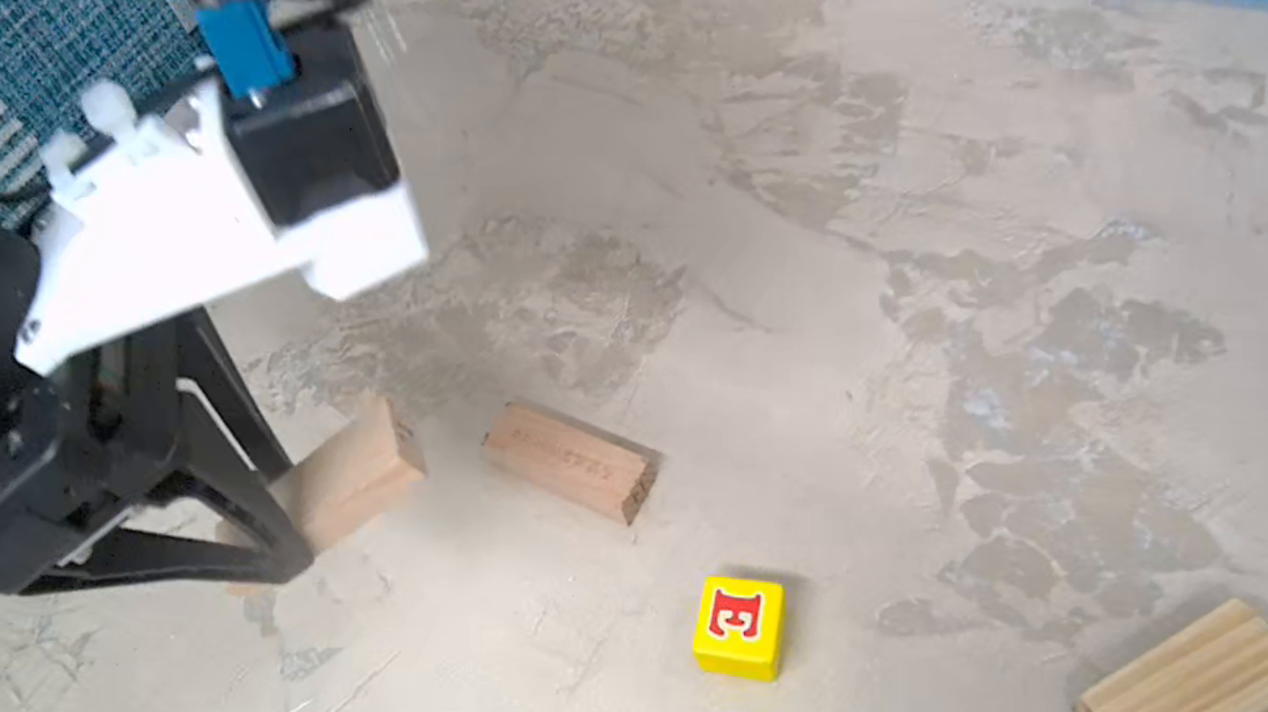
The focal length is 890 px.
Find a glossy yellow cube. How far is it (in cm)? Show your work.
Location: (740, 619)
Edge pixels: (733, 674), (744, 580)
Apparent span = √((744 - 733)² + (674 - 580)²) = 95 px
Physical span ≈ 3.2 cm
Depth = focal length · physical span / apparent span = 890 · 3.2 / 95 = 30.0 cm
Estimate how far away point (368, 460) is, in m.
0.272
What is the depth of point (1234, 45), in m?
0.407
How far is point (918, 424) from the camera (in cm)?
35.6
